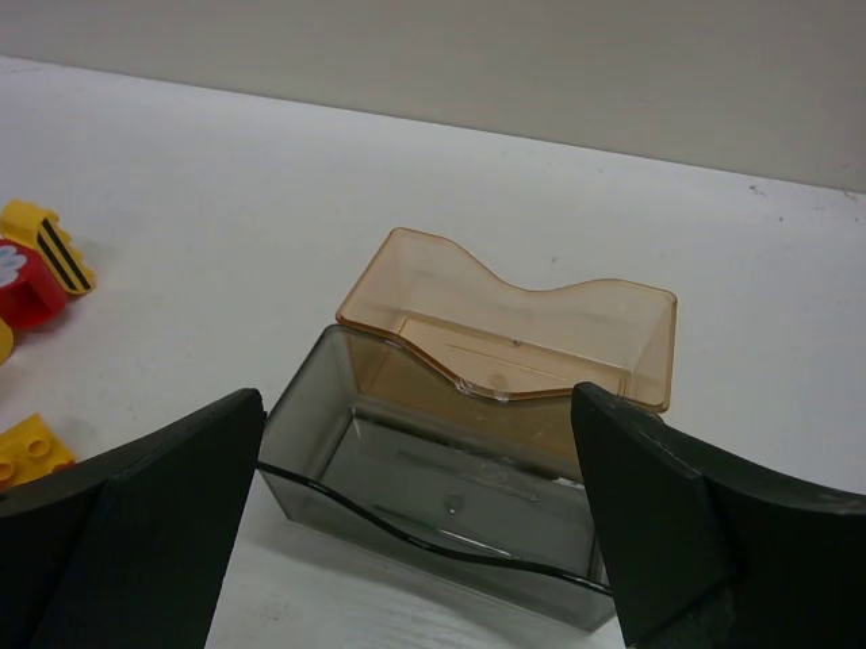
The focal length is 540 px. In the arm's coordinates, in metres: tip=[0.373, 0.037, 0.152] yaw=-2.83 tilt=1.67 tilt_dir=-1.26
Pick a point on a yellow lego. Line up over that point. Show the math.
Yellow lego: at (34, 452)
Where the gripper would land: (418, 541)
Offset right in the picture ~ -0.184 m
Offset up in the picture ~ 0.047 m
Picture right, in the arm's axes = (cos(yaw), sin(yaw)) = (cos(-2.83), sin(-2.83)) = (-0.952, -0.307)
Picture up, in the arm's axes = (-sin(yaw), cos(yaw)) = (0.307, -0.952)
Move = offset right * picture right + offset up * picture up = -0.184 * (-0.952, -0.307) + 0.047 * (0.307, -0.952) = (0.190, 0.012) m
Goal = tip + move = (0.373, 0.037) + (0.190, 0.012) = (0.563, 0.049) m
Length of the move = sqrt(0.190**2 + 0.012**2) = 0.190 m
Lined up before the move (within 0.02 m)? 0.190 >= 0.02, so no
